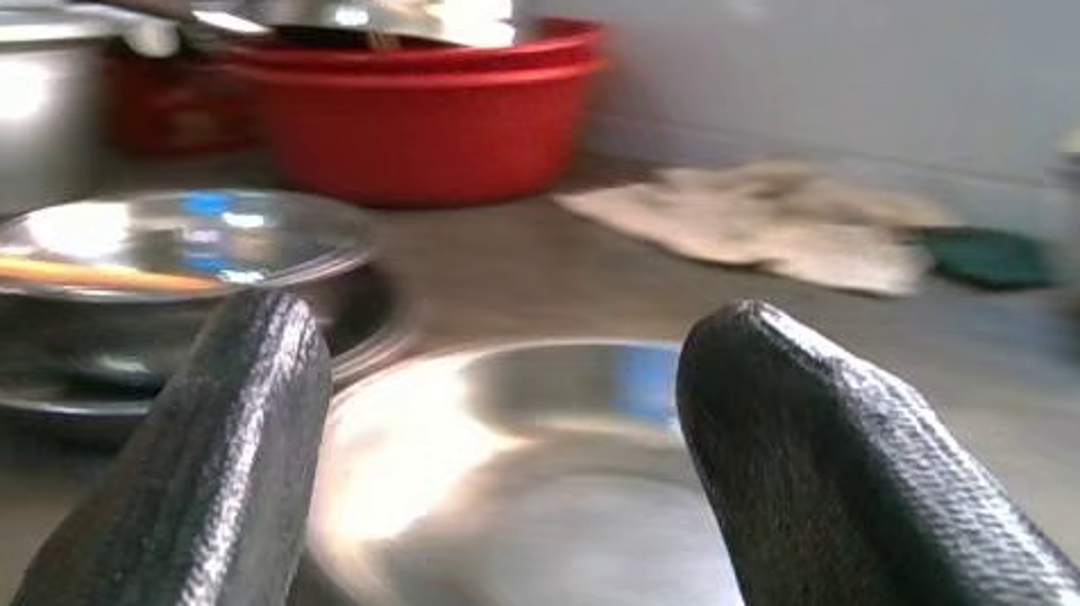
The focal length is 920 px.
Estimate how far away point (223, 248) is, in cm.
40.4
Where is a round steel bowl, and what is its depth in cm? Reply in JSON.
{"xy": [232, 237], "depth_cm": 40.8}
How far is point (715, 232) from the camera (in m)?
0.542
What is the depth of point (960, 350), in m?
0.388
